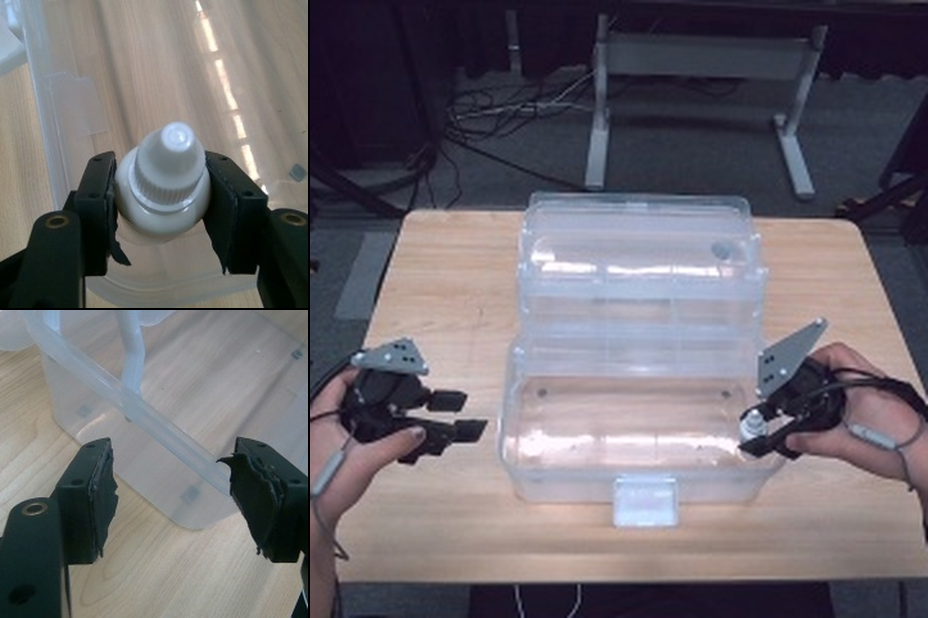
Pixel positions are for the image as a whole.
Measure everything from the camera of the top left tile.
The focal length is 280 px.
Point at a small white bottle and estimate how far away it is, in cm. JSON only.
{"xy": [164, 186], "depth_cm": 7.6}
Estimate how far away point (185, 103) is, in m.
0.221
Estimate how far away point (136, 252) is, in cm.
20.3
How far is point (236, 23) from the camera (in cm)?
23.1
